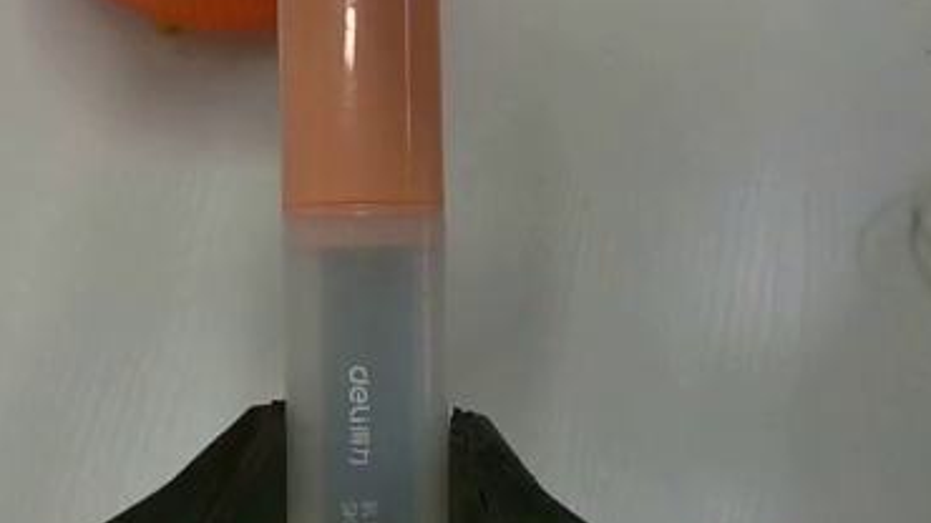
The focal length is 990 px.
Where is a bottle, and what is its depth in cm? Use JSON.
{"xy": [361, 46], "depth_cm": 13.6}
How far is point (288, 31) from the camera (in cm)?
14.1
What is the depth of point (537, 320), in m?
0.363
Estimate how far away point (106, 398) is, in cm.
34.2
